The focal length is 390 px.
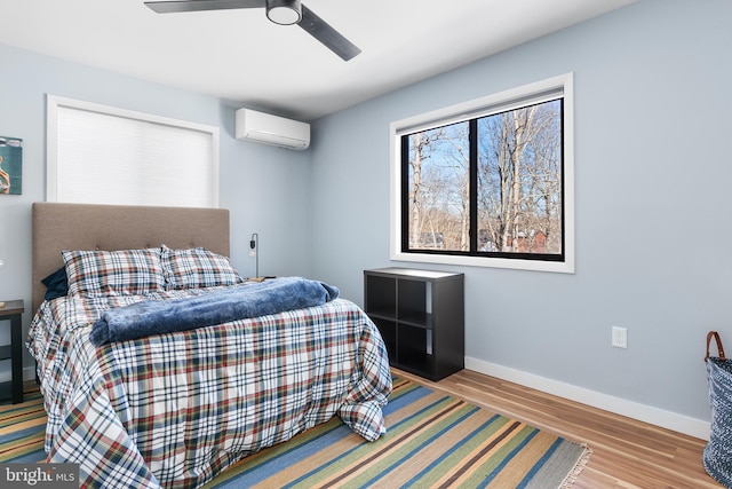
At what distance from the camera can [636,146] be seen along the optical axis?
2.17m

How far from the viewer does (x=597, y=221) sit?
7.61ft

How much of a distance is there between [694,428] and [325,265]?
319cm

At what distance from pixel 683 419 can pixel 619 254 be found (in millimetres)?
905

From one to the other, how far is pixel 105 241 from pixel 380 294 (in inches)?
85.9

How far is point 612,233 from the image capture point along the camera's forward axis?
2.26m

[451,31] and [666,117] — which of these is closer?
[666,117]

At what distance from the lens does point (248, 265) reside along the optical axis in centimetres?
390

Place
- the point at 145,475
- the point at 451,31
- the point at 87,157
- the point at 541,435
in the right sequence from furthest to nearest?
the point at 87,157 > the point at 451,31 > the point at 541,435 > the point at 145,475

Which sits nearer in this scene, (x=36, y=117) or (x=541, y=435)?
(x=541, y=435)

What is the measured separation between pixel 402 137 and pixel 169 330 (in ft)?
8.56

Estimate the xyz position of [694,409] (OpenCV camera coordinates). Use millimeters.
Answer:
(1703, 853, 1999)

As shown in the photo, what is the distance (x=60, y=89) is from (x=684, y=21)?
13.2 feet

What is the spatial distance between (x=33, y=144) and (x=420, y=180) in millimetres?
2961

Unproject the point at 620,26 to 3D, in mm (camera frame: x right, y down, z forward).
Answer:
(1464, -1250, 2221)

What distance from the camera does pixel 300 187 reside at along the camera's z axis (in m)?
4.33

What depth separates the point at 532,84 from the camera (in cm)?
257

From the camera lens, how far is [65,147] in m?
2.94

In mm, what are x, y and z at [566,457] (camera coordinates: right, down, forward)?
(934, 990, 1797)

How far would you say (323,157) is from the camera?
13.9 ft

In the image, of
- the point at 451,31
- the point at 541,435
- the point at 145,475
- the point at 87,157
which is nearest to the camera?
the point at 145,475

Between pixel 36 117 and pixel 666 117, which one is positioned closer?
pixel 666 117

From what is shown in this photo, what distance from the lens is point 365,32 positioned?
2471mm
